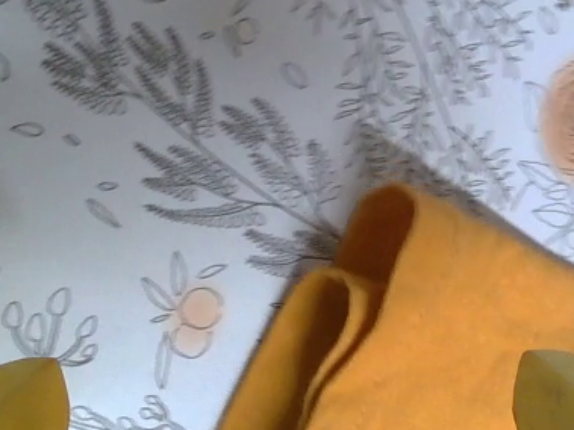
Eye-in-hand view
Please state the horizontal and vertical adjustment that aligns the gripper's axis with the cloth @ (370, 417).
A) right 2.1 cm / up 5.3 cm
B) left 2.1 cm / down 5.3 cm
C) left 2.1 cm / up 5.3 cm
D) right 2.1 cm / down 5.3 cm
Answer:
D
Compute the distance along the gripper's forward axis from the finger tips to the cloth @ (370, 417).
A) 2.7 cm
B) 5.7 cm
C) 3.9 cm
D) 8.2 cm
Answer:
C
